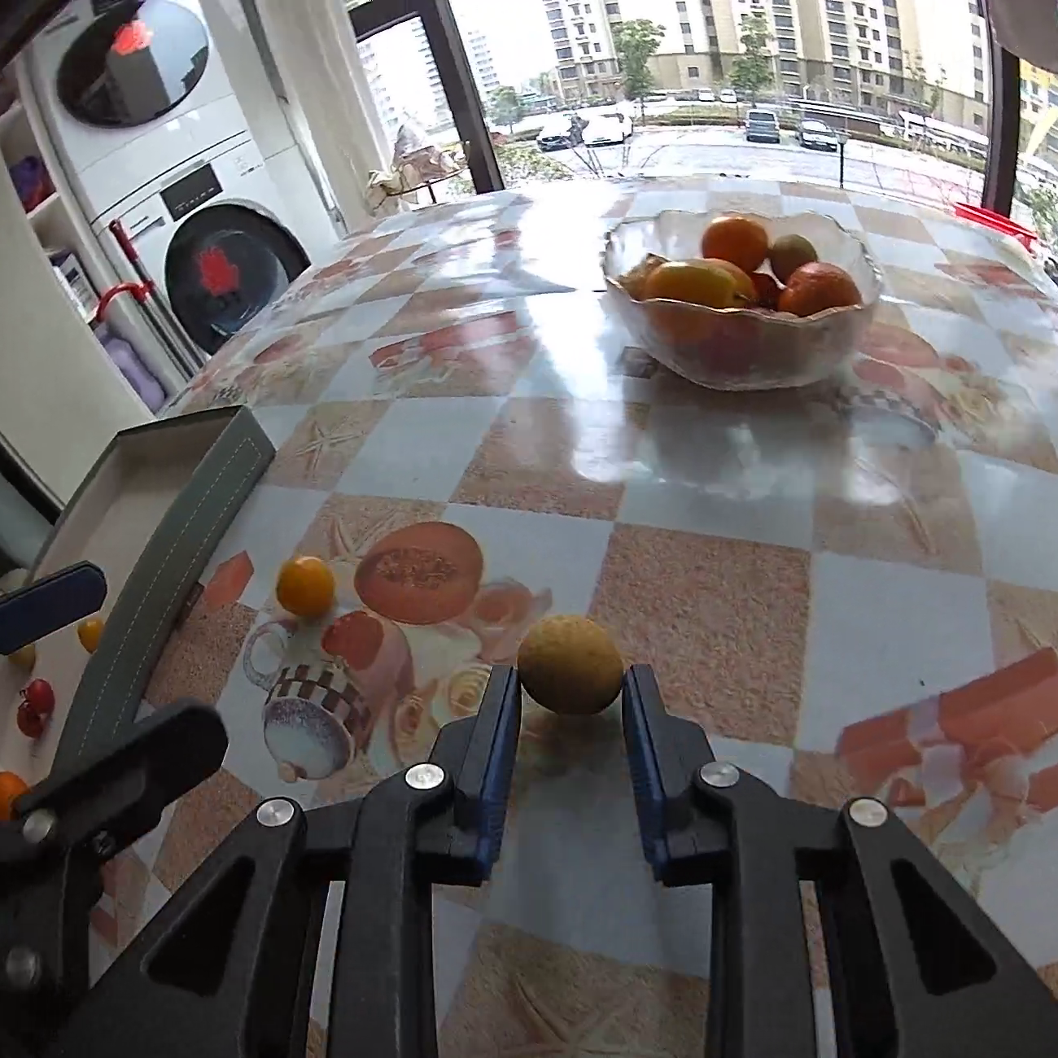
(1) Grasp planning: width of the dull yellow round fruit at <570, 662>, in meters?
Solution: 0.025 meters.
